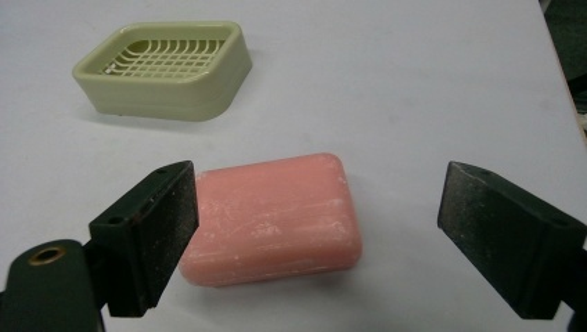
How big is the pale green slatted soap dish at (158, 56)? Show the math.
True size ≈ 13.0 cm
Edge pixels: (74, 71), (248, 71)
Size in pixels = 248 − 74 = 174 px
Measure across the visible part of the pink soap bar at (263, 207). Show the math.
True size ≈ 5.3 cm
Edge pixels: (257, 164), (273, 277)
Size in pixels = √((273 − 257)² + (277 − 164)²) = 114 px
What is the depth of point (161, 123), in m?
0.223
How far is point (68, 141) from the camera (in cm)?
22.5
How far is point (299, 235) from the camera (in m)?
0.122
